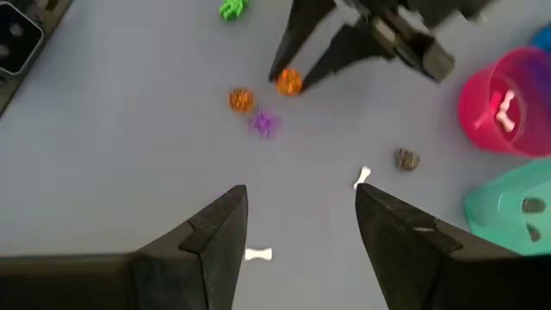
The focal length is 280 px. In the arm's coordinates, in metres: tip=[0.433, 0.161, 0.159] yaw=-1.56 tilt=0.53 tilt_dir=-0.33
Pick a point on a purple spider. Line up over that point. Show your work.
Purple spider: pixel (264, 121)
Where the gripper would land: (254, 195)
Gap right in the image ≈ 0.008 m
Gap up in the image ≈ 0.070 m
Image right, in the arm's axes = (cos(yaw), sin(yaw)) = (cos(-1.56), sin(-1.56)) = (0.011, -1.000)
Image up, in the arm's axes = (-sin(yaw), cos(yaw)) = (1.000, 0.011)
Move = gap right · image right + gap up · image up = 0.008 · (0.011, -1.000) + 0.070 · (1.000, 0.011) = (0.070, -0.007) m
Target = tip + move = (0.433, 0.161) + (0.070, -0.007) = (0.503, 0.154) m
Distance to move = √(0.070² + (-0.007)²) = 0.070 m
Already lined up (within 0.02 m)? 0.070 ≥ 0.02, so no
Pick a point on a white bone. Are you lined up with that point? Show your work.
White bone: pixel (253, 254)
Where the gripper would land: (254, 195)
Gap right in the image ≈ 0.000 m
Gap up in the image ≈ -0.053 m
Image right, in the arm's axes = (cos(yaw), sin(yaw)) = (cos(-1.56), sin(-1.56)) = (0.011, -1.000)
Image up, in the arm's axes = (-sin(yaw), cos(yaw)) = (1.000, 0.011)
Move = gap right · image right + gap up · image up = 0.000 · (0.011, -1.000) + (-0.053) · (1.000, 0.011) = (-0.053, -0.001) m
Target = tip + move = (0.433, 0.161) + (-0.053, -0.001) = (0.380, 0.160) m
Distance to move = √((-0.053)² + (-0.001)²) = 0.053 m
Lined up (within 0.02 m)? 0.053 ≥ 0.02, so no
